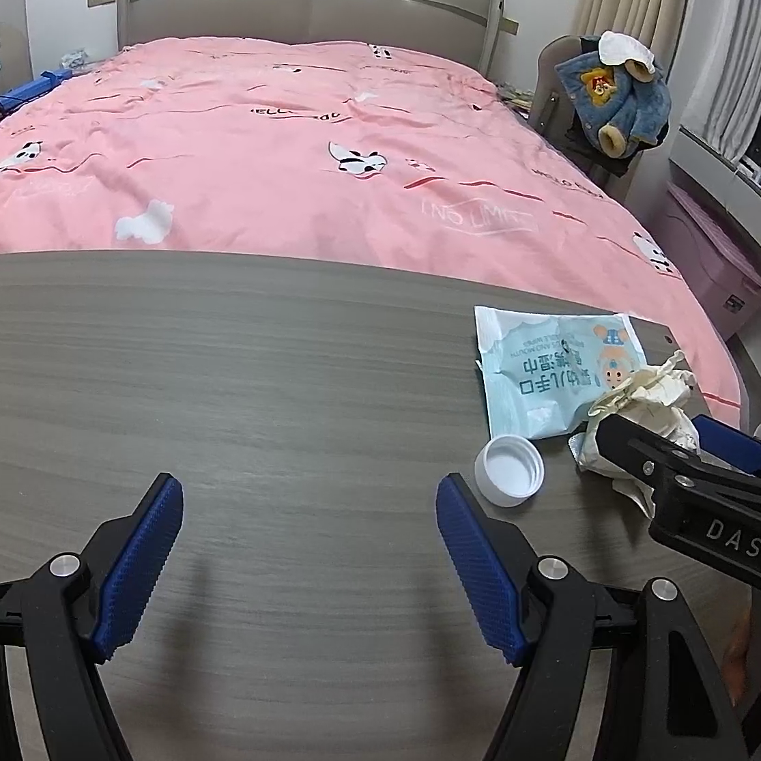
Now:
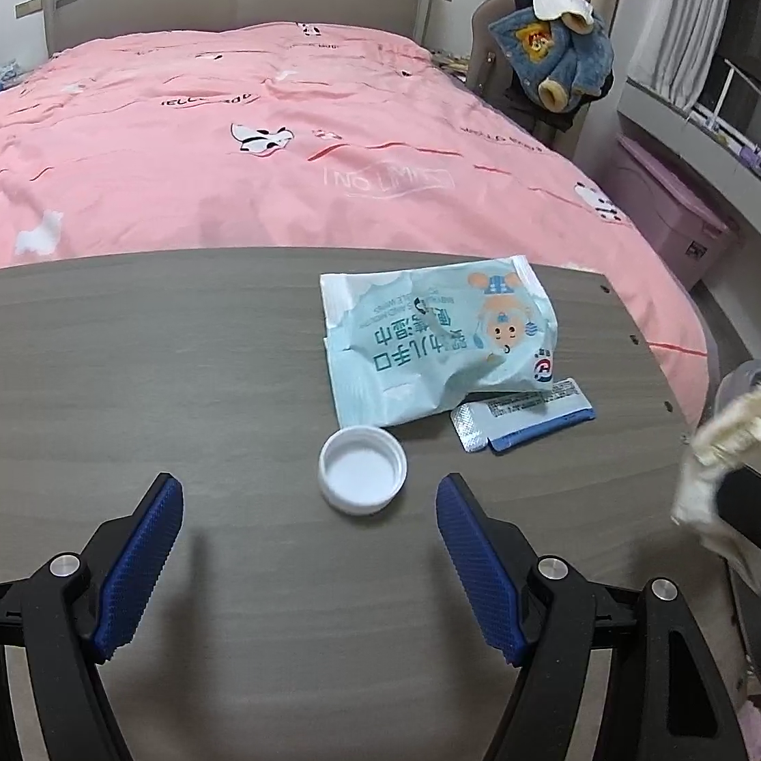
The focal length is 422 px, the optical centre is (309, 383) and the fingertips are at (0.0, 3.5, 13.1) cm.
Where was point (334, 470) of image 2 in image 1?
[490, 467]
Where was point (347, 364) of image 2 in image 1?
[499, 385]
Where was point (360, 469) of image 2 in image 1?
[508, 470]
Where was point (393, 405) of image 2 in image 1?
[534, 423]
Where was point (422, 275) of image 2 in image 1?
[565, 321]
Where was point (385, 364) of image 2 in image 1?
[528, 389]
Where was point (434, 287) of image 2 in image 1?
[572, 332]
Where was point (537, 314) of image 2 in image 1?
[637, 364]
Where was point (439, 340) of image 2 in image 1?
[574, 376]
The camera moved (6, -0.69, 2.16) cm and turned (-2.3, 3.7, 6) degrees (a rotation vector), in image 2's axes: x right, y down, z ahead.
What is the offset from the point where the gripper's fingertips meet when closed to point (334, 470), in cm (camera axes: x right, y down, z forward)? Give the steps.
Same point in image 1: (490, 467)
Lens distortion: too large to triangulate
Depth ~ 14.1 cm
Right of the camera = (x - centre x) * depth / focal length = (334 - 309) * 14.1 / 422 = 0.8 cm
Down from the camera = (y - centre y) * depth / focal length = (470 - 383) * 14.1 / 422 = 2.9 cm
From the fingertips = (right, down, depth) - fingertips = (0.8, 2.9, 14.1) - (0.0, 3.5, 13.1) = (0.8, -0.6, 1.0) cm
Between the fingers? maybe
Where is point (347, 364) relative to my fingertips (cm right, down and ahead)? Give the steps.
Same point in image 1: (499, 385)
Lens distortion: too large to triangulate
Depth ~ 16.6 cm
Right of the camera = (x - centre x) * depth / focal length = (347 - 309) * 16.6 / 422 = 1.5 cm
Down from the camera = (y - centre y) * depth / focal length = (364 - 383) * 16.6 / 422 = -0.7 cm
From the fingertips = (right, down, depth) - fingertips = (1.5, -0.7, 16.6) - (0.0, 3.5, 13.1) = (1.5, -4.2, 3.5) cm
Between the fingers? no
